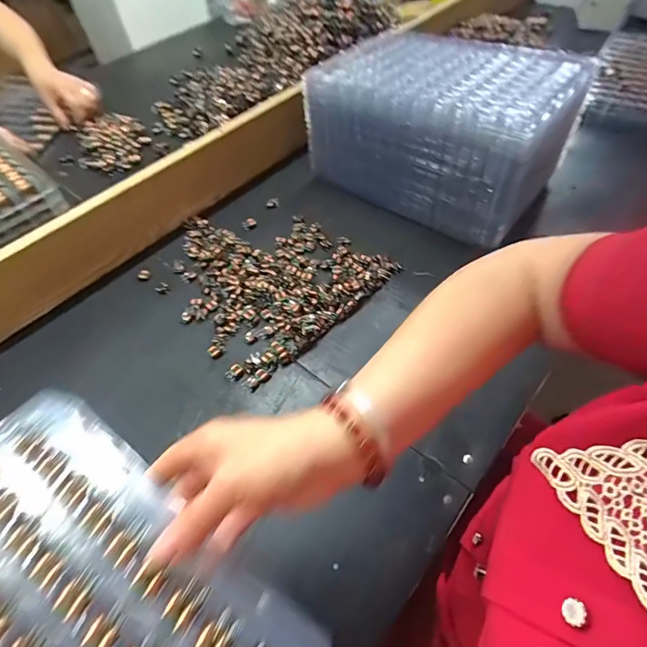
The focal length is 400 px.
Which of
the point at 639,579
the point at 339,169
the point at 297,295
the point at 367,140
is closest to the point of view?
the point at 639,579

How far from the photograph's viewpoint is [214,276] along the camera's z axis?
1.922 ft

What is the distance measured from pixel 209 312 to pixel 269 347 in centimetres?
10.7

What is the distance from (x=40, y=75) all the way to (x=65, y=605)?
3.173 feet

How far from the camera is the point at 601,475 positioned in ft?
0.701

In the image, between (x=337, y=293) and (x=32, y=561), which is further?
(x=337, y=293)

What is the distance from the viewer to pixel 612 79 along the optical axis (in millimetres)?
769

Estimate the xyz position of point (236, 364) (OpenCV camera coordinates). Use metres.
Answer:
(-0.107, 0.051, 0.494)

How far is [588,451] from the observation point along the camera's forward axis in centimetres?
22.3

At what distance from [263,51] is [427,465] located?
3.232 ft

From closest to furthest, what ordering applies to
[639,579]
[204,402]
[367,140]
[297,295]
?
[639,579]
[204,402]
[297,295]
[367,140]

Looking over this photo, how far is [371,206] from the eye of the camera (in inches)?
26.16

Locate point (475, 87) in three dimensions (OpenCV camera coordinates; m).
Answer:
(0.200, -0.310, 0.525)

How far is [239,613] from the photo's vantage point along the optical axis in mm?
207

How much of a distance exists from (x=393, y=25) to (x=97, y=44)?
1.791 metres

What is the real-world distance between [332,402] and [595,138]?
2.548 feet

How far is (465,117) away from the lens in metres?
0.494

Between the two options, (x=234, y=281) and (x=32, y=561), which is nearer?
(x=32, y=561)

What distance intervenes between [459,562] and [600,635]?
0.676ft

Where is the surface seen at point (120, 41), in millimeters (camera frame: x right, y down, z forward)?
(-898, -1245, 1763)

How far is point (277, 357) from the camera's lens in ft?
1.624

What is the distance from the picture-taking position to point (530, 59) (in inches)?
22.61

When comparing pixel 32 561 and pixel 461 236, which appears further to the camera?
pixel 461 236
